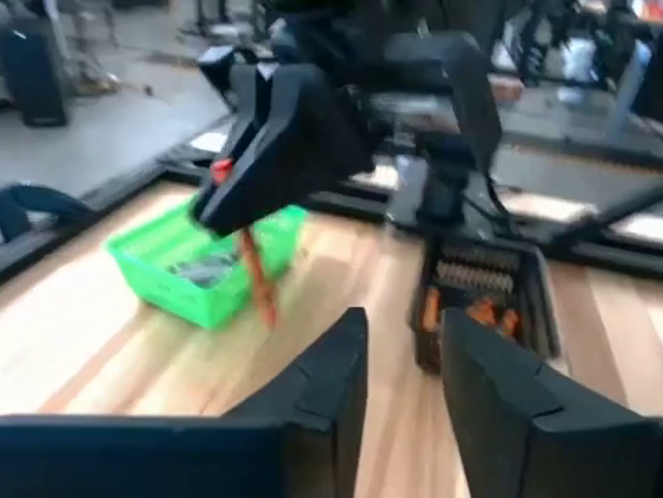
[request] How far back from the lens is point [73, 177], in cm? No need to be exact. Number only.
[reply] 250
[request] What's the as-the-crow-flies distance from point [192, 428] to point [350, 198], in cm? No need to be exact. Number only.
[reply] 55
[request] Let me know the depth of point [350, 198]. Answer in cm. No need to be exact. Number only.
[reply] 58
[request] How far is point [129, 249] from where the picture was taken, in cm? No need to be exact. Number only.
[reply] 40
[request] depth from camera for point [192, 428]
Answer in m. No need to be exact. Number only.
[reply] 0.04
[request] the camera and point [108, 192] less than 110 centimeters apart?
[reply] Yes
